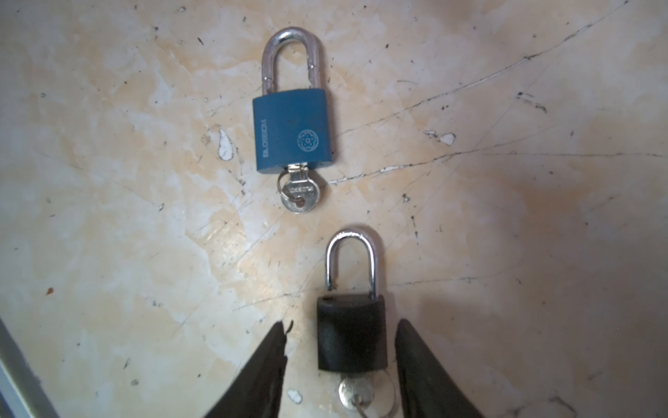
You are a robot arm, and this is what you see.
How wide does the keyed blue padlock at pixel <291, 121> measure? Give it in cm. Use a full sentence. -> The real width of the keyed blue padlock at pixel <291, 121> is roughly 3.6 cm.
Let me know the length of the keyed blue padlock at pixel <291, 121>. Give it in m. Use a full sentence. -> Physically, the keyed blue padlock at pixel <291, 121> is about 0.092 m in length.
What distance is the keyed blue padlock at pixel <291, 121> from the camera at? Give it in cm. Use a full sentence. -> The camera is separated from the keyed blue padlock at pixel <291, 121> by 11.2 cm.
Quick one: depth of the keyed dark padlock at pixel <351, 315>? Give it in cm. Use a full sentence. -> The z-distance from the camera to the keyed dark padlock at pixel <351, 315> is 10.4 cm.
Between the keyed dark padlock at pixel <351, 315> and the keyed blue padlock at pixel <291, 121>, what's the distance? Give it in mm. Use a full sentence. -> Measured in 3D, the distance from the keyed dark padlock at pixel <351, 315> to the keyed blue padlock at pixel <291, 121> is 89 mm.
